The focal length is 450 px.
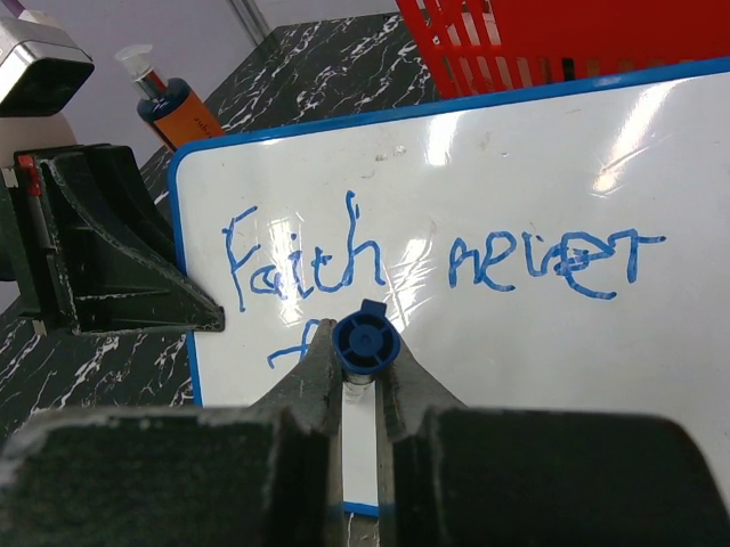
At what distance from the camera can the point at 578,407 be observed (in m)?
0.20

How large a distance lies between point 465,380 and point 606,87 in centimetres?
14.2

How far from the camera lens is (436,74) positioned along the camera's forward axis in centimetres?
33.9

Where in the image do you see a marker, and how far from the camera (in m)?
[365, 343], 0.102 m

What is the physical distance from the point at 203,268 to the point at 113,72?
0.55 metres

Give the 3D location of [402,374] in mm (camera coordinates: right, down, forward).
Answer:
(7, 21, 100)

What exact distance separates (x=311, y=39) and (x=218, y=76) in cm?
18.2

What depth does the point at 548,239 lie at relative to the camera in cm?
19.6

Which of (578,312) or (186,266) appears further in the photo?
(186,266)

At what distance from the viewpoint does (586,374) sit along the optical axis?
197 millimetres

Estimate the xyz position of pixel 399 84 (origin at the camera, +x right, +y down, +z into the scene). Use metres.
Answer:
(0.036, -0.231, 0.531)

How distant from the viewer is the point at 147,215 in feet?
0.88

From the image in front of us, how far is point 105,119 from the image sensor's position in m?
0.65

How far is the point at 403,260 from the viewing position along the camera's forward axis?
22.0 centimetres

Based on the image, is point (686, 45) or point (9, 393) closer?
point (686, 45)

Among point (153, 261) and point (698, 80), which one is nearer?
point (698, 80)

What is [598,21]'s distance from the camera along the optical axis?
0.776 feet

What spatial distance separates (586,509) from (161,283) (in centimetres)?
25.5
